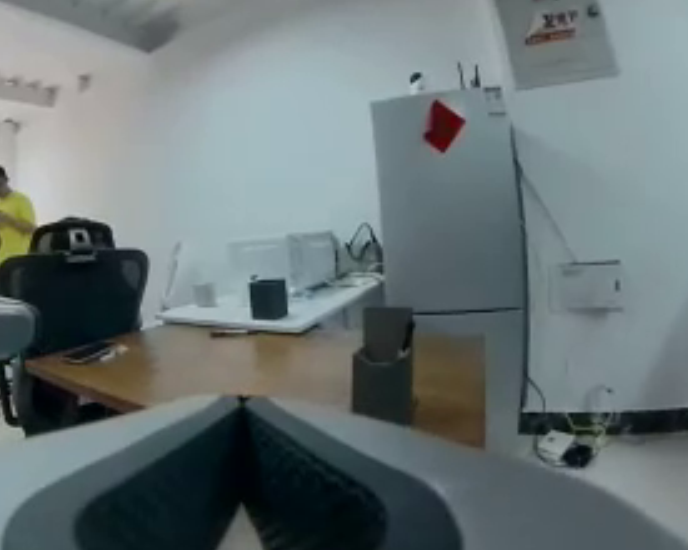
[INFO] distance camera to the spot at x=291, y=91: 2229 millimetres
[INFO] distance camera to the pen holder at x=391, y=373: 567 millimetres
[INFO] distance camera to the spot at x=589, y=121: 1514 millimetres
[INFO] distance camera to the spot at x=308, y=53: 2145 millimetres
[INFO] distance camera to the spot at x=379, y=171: 1444 millimetres
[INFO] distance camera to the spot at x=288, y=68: 2207 millimetres
